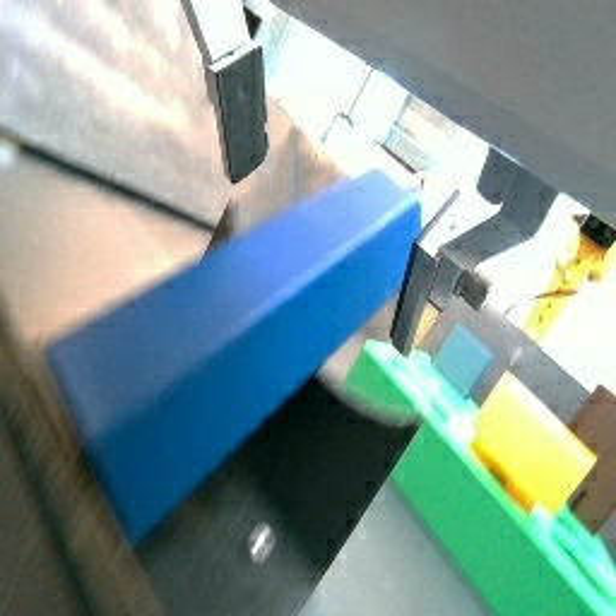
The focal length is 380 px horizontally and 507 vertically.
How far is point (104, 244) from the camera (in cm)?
25.2
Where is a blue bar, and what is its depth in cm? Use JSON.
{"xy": [162, 388], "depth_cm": 9.2}
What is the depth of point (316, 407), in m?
0.16
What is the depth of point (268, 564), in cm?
14.4
